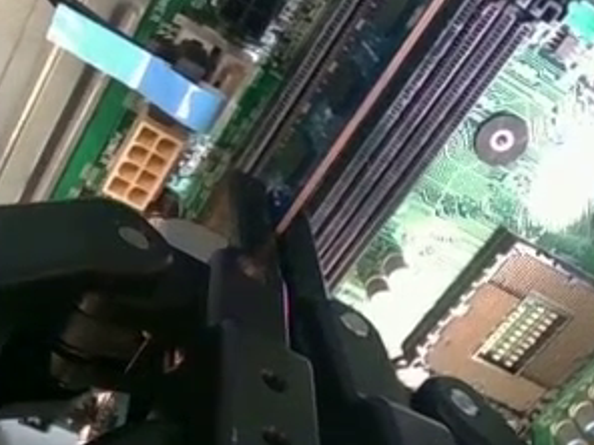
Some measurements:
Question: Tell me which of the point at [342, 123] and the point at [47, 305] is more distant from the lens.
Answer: the point at [342, 123]

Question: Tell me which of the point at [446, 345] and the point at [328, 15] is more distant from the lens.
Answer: the point at [446, 345]

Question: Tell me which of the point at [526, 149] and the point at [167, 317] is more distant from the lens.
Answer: the point at [526, 149]

